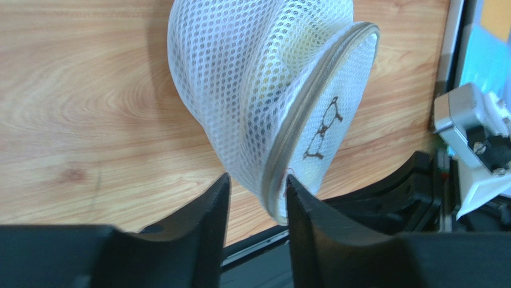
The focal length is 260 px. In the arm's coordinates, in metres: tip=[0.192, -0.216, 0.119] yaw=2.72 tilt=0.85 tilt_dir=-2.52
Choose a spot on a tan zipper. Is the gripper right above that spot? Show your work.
Tan zipper: at (334, 58)
Spot straight below the gripper: (257, 179)
Gap right in the image: about 0.031 m
Gap up in the image: about 0.066 m
Image right, in the arm's axes = (cos(yaw), sin(yaw)) = (cos(2.72), sin(2.72)) = (-0.912, 0.409)
Image up, in the arm's axes = (-sin(yaw), cos(yaw)) = (-0.409, -0.912)
Move = gap right * image right + gap up * image up = 0.031 * (-0.912, 0.409) + 0.066 * (-0.409, -0.912) = (-0.055, -0.048) m
New position = tip + move = (0.192, -0.216) + (-0.055, -0.048) = (0.137, -0.264) m
Distance to move = sqrt((-0.055)^2 + (-0.048)^2) = 0.073 m
Lined up (within 0.02 m)? 0.073 >= 0.02, so no
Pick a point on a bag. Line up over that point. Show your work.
Bag: at (272, 57)
Spot straight below the gripper: (257, 179)
Gap right in the image: about 0.002 m
Gap up in the image: about 0.066 m
Image right, in the arm's axes = (cos(yaw), sin(yaw)) = (cos(2.72), sin(2.72)) = (-0.912, 0.409)
Image up, in the arm's axes = (-sin(yaw), cos(yaw)) = (-0.409, -0.912)
Move = gap right * image right + gap up * image up = 0.002 * (-0.912, 0.409) + 0.066 * (-0.409, -0.912) = (-0.029, -0.059) m
New position = tip + move = (0.192, -0.216) + (-0.029, -0.059) = (0.163, -0.275) m
Distance to move = sqrt((-0.029)^2 + (-0.059)^2) = 0.066 m
Lined up before the move (within 0.02 m)? 0.066 >= 0.02, so no
